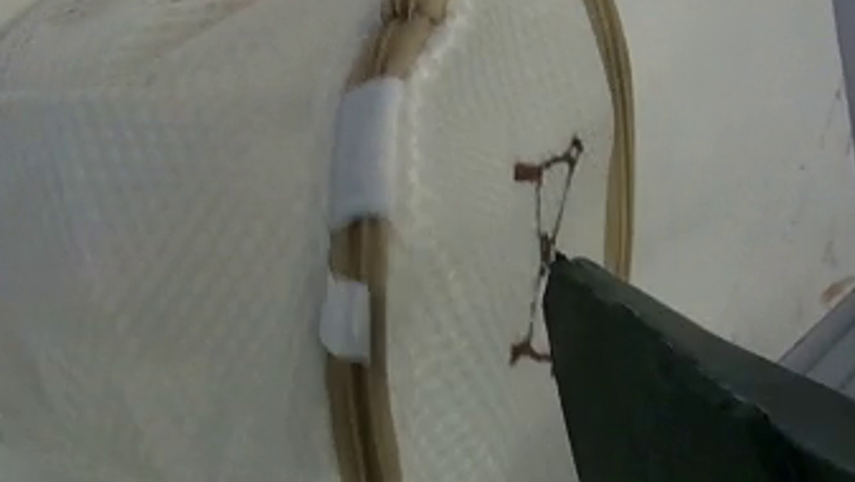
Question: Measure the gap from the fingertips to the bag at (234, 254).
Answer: Roughly 3.6 centimetres

